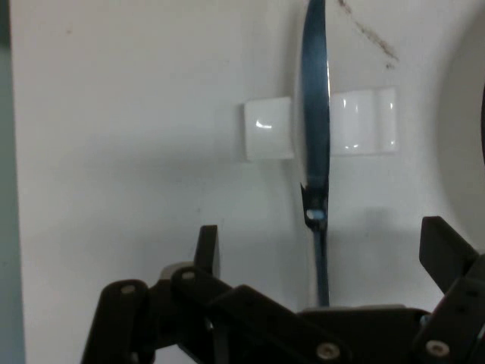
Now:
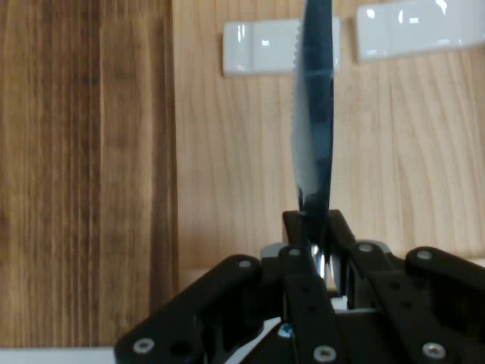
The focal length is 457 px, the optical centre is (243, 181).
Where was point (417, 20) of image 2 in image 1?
out of view
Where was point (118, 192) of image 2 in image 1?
out of view
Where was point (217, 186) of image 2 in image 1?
out of view
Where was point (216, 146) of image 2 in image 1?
out of view
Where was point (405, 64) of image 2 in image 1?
out of view
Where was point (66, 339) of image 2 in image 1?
out of view
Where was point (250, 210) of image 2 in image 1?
out of view
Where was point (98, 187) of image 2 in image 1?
out of view
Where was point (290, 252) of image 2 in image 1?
on the gripper
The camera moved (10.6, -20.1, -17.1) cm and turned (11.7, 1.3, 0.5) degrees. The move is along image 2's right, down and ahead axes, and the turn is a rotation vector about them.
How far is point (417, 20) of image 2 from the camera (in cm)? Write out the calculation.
Match in image 1: out of view, so can't triangulate
Depth ≈ 38.5 cm
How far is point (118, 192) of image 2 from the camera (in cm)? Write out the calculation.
Match in image 1: out of view, so can't triangulate
Depth ≈ 30.9 cm
